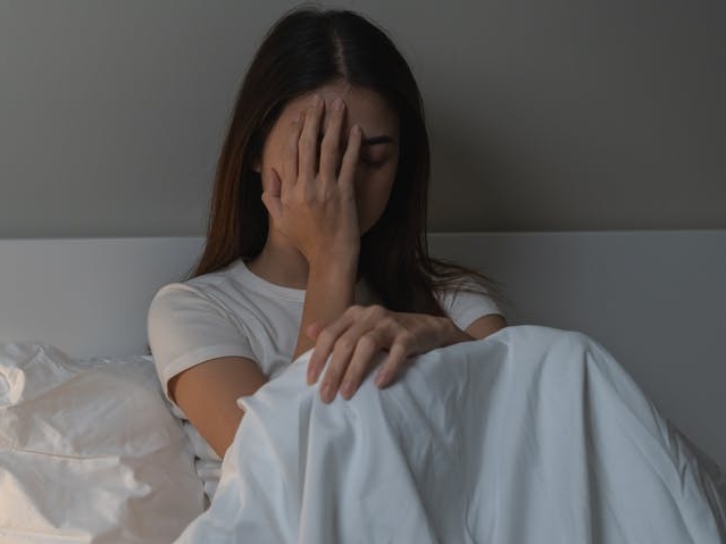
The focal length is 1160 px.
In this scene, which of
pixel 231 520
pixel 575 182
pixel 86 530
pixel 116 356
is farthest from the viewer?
pixel 575 182

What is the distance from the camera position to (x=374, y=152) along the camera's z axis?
5.14 ft

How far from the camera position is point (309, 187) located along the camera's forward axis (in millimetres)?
1509

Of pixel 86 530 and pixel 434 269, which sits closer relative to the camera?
pixel 86 530

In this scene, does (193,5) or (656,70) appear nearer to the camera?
(193,5)

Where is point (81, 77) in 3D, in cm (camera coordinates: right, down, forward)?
(-43, -30, 174)

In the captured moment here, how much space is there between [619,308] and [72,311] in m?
0.97

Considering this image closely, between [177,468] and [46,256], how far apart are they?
364mm

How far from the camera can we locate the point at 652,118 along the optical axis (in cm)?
225

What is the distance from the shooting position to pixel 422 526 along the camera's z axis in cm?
106

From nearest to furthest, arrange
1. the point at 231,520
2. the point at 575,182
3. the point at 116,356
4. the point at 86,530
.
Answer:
the point at 231,520 → the point at 86,530 → the point at 116,356 → the point at 575,182

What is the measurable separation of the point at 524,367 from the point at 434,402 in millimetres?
131

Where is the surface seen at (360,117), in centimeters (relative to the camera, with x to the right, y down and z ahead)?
(0, -21, 154)

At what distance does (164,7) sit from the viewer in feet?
5.93

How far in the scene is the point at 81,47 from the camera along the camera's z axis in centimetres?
174

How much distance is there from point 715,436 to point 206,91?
1.10 m

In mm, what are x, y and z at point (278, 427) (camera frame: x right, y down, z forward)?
(-80, 149, 1100)

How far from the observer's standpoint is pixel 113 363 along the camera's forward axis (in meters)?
1.56

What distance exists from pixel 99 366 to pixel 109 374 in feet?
0.08

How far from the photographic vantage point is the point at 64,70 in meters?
1.73

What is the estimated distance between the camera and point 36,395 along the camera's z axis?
1435mm

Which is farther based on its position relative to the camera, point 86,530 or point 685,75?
point 685,75

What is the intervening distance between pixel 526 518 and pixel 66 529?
0.56 metres
